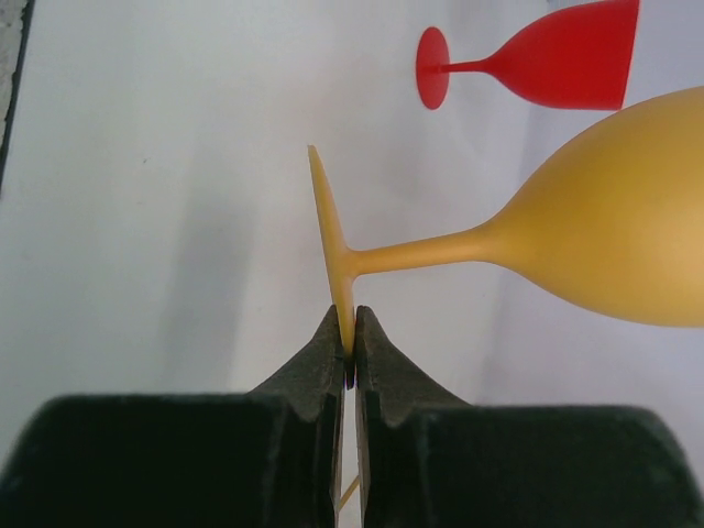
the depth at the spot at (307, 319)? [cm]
32.0 centimeters.
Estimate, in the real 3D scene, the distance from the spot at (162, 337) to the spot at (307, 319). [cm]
11.8 centimeters.
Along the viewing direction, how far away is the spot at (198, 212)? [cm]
22.7 centimeters.
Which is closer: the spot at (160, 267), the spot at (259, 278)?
The spot at (160, 267).
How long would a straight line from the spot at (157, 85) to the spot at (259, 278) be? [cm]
12.2 centimeters.
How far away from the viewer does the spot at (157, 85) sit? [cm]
19.8 centimeters.
